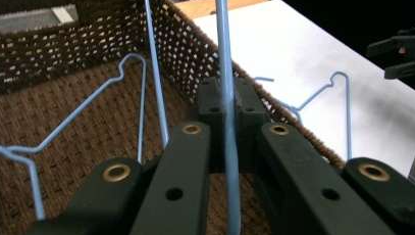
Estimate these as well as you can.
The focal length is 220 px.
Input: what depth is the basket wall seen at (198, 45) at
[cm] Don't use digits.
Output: twenty-six centimetres
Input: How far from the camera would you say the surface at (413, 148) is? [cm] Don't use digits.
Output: forty-one centimetres
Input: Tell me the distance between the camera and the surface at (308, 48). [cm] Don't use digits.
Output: fifty-five centimetres
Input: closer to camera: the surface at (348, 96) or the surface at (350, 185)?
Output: the surface at (350, 185)
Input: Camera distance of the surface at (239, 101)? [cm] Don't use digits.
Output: ten centimetres
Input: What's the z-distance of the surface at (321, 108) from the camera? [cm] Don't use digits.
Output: forty-two centimetres
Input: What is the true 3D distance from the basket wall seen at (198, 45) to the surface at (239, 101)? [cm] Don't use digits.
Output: eighteen centimetres
